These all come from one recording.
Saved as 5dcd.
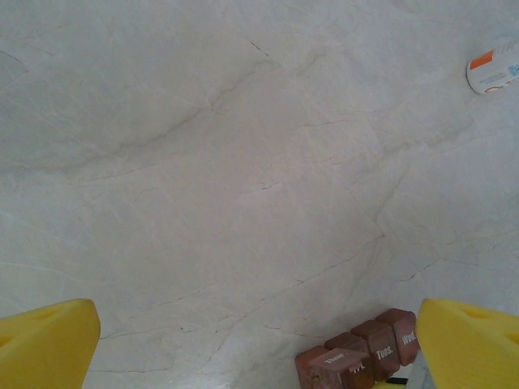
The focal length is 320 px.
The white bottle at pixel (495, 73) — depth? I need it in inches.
13.7
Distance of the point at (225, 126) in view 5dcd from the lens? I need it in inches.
9.4
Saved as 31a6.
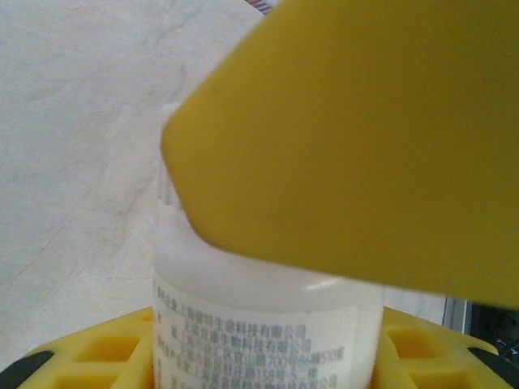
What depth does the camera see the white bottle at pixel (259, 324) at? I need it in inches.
2.1
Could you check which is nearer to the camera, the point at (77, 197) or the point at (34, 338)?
point at (34, 338)
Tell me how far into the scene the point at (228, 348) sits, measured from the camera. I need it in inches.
2.1
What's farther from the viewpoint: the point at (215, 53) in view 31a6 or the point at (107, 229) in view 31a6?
point at (215, 53) in view 31a6
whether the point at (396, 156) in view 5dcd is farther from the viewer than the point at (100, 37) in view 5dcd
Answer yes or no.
yes
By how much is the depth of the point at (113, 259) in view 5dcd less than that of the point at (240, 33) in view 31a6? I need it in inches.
12.9
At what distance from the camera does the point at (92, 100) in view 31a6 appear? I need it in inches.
14.1
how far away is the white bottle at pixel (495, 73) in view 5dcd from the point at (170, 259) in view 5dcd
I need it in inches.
15.5
